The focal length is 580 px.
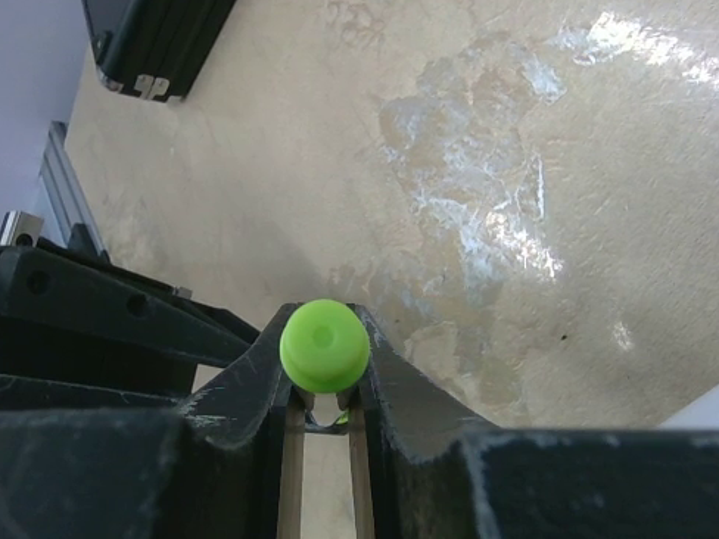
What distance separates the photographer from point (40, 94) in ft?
2.158

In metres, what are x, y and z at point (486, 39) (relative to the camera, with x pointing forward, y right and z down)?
(0.224, 0.049, -0.090)

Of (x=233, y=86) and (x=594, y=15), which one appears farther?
(x=233, y=86)

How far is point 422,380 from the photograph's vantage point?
9.8 centimetres

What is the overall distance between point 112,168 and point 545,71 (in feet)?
1.471

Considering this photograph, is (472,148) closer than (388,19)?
Yes

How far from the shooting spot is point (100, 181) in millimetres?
561

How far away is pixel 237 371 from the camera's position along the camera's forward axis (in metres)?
0.099

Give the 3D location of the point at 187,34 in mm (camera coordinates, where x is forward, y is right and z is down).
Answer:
(376, -115, -157)

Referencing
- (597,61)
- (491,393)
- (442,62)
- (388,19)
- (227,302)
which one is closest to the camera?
(597,61)

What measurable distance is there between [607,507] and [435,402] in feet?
0.186

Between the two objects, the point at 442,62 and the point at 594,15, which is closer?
the point at 594,15

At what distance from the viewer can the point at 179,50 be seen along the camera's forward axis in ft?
1.256

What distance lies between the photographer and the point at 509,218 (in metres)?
0.214

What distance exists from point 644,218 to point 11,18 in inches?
26.27

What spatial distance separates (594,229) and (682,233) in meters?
0.027

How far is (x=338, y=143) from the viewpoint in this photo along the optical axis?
28.9 centimetres

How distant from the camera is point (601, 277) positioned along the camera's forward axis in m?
0.188

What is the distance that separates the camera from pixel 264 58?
1.128ft

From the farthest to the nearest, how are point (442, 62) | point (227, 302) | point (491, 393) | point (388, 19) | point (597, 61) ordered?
point (227, 302) → point (388, 19) → point (442, 62) → point (491, 393) → point (597, 61)

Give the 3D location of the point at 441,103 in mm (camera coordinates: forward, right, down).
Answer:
(239, 34, -69)

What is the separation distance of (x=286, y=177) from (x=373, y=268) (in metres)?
0.089

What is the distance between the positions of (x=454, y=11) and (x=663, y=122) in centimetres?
10.2
